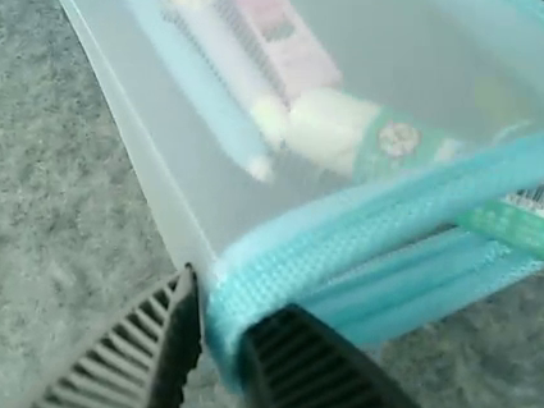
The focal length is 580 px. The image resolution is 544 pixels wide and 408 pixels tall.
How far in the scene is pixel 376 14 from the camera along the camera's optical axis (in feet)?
0.641

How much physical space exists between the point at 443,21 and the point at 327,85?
0.150 feet

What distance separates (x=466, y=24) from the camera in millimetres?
188

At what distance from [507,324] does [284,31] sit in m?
0.116

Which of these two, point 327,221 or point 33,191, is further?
point 33,191

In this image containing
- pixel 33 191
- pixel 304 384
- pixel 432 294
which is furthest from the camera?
pixel 33 191

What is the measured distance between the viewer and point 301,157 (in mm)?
172

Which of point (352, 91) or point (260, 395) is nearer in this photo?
point (260, 395)

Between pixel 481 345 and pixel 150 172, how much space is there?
0.111 meters

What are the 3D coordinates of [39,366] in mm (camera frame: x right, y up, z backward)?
(-71, -50, -178)

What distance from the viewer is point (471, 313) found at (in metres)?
0.162

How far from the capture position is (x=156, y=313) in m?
0.112

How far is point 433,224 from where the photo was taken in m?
0.121

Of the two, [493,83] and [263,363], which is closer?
[263,363]

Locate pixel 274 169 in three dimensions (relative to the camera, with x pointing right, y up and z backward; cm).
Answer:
(0.1, 1.0, -17.1)

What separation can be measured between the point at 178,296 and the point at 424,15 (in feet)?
0.431

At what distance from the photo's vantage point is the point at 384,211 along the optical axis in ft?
0.388

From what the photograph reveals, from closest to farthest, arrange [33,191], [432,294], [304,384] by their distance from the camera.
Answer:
[304,384]
[432,294]
[33,191]

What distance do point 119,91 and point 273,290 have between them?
11.4 centimetres

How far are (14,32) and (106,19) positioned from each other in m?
0.049

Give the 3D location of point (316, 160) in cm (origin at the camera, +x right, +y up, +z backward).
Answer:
(1.3, 1.3, -17.0)

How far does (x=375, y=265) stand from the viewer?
13.4 centimetres

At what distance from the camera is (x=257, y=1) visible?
0.204 m
